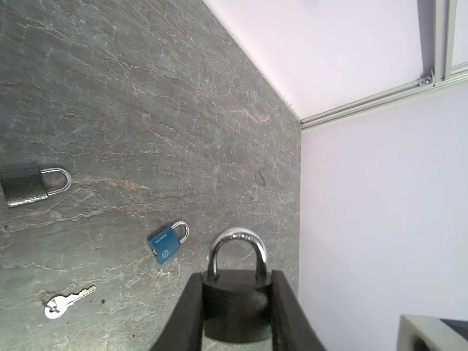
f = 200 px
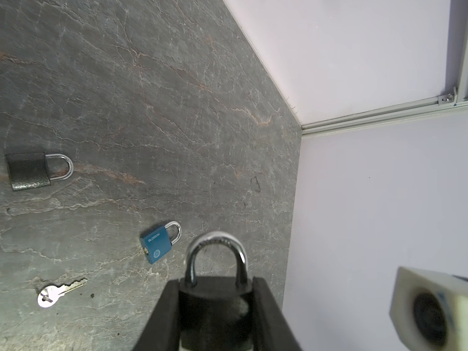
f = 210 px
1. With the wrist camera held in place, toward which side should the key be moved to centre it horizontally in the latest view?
Right
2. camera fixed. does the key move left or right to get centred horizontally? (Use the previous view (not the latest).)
Right
